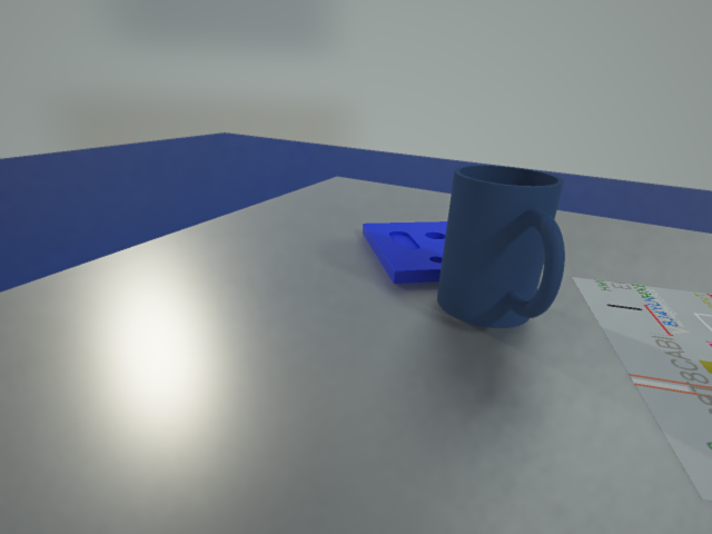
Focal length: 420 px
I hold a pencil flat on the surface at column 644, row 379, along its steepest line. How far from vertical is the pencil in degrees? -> 90°
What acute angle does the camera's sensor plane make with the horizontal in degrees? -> 66°
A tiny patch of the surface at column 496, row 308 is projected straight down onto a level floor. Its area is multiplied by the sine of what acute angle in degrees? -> 0°
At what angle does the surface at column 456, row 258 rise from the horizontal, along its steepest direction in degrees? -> 90°
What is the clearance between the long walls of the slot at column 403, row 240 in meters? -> 0.02 m
